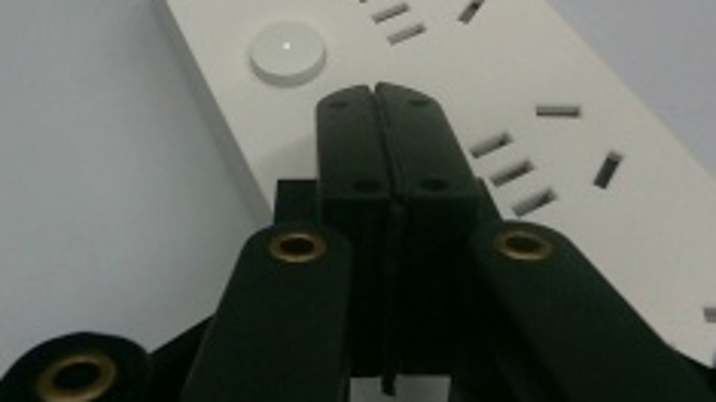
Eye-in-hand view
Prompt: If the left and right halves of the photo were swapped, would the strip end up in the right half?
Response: No.

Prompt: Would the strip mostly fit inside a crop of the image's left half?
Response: No.

